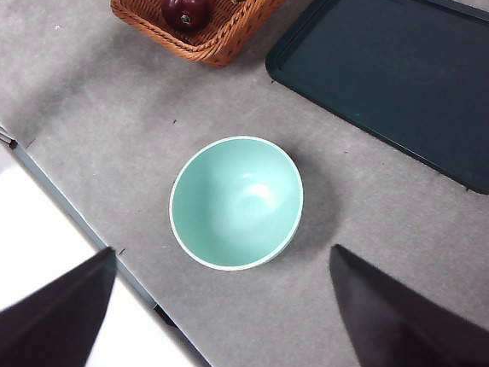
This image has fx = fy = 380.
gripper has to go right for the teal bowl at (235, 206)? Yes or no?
Yes
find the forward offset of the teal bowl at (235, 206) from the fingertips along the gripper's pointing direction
23.7 centimeters
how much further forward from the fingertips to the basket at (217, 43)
31.1 centimeters
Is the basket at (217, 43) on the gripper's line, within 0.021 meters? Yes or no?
No
